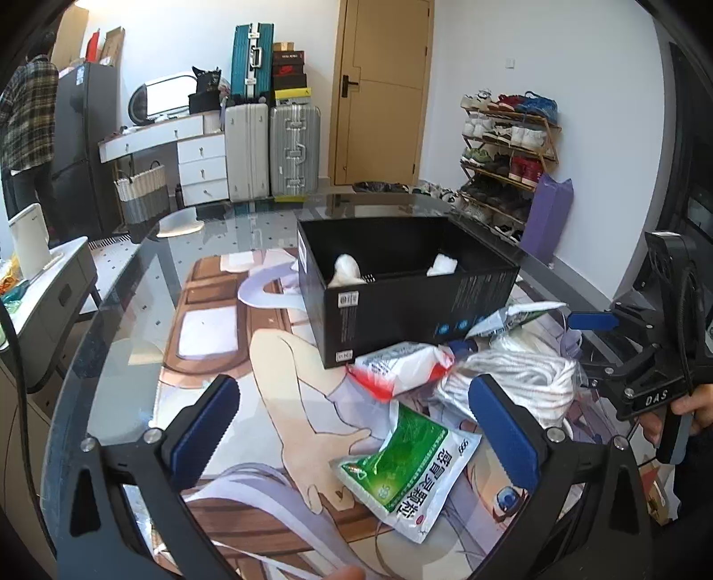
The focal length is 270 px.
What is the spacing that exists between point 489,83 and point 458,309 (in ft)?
7.23

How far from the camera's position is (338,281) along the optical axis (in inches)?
9.50

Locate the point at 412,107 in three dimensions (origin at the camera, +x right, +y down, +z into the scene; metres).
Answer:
(0.547, -1.796, 2.117)

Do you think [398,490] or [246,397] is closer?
[398,490]

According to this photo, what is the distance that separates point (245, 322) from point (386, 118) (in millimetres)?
2547

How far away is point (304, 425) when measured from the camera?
16.2cm

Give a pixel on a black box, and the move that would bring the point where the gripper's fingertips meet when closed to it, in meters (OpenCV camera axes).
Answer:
(403,290), offset (0.032, -0.039, 0.049)

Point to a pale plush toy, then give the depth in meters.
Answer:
(346, 270), 0.256 meters

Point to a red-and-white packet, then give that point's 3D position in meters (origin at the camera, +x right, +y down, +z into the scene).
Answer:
(397, 368), at (0.024, 0.042, 0.155)

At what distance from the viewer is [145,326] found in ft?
0.71

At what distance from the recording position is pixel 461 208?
6.153 feet

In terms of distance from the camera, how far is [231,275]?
29.9cm

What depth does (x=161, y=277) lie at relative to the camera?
0.29 meters

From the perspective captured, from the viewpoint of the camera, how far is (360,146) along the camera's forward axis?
2.23 m

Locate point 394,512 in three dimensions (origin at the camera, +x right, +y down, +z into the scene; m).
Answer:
(0.021, 0.115, 0.112)

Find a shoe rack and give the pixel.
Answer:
[508,152]

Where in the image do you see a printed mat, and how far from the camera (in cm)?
(214, 326), 22.8 cm

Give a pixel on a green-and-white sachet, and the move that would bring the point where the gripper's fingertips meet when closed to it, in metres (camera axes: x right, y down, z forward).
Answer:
(412, 464), offset (0.033, 0.061, 0.003)

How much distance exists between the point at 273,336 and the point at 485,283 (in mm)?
182

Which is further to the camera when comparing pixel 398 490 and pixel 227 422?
pixel 398 490

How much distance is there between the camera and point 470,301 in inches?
8.33

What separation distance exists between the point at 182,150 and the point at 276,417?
6.360 ft

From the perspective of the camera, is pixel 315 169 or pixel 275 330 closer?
pixel 275 330
